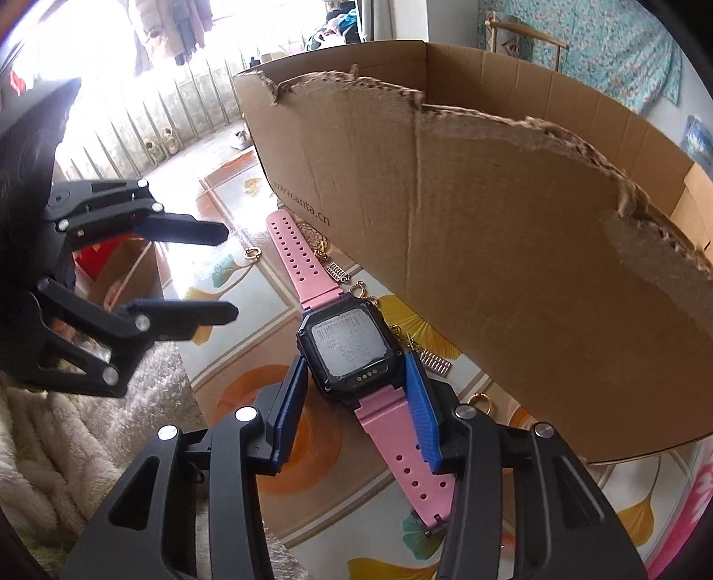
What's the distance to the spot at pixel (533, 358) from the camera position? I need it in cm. Approximately 8.2 centimetres
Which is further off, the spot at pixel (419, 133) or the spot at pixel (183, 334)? The spot at pixel (183, 334)
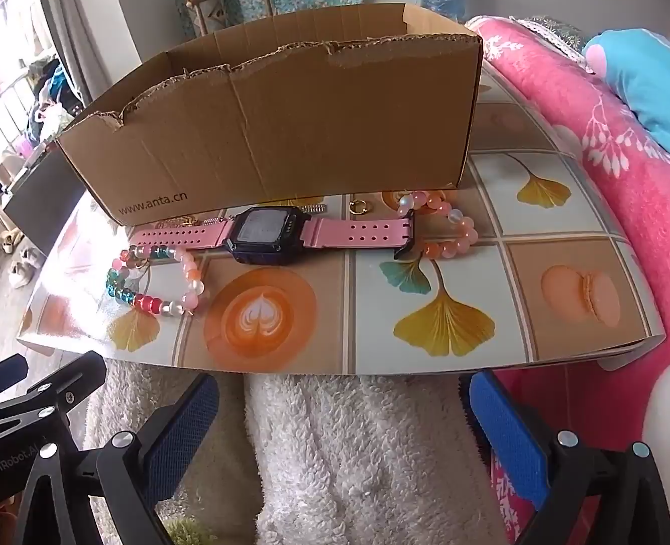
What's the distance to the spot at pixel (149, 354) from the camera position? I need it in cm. Approximately 15.9 centimetres
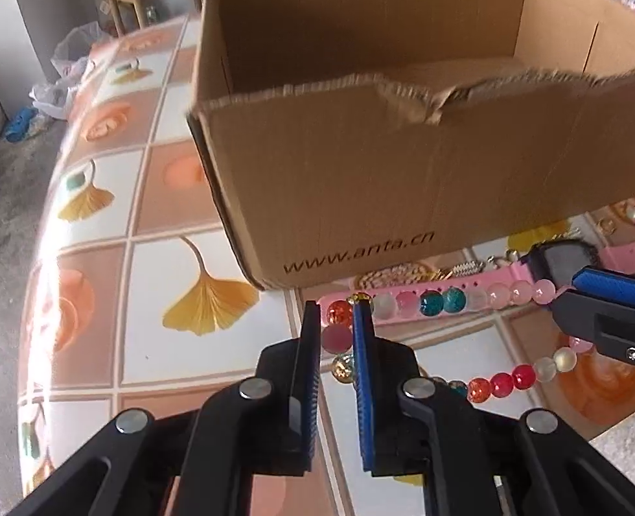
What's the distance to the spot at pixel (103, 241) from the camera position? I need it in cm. Approximately 23.0 centimetres
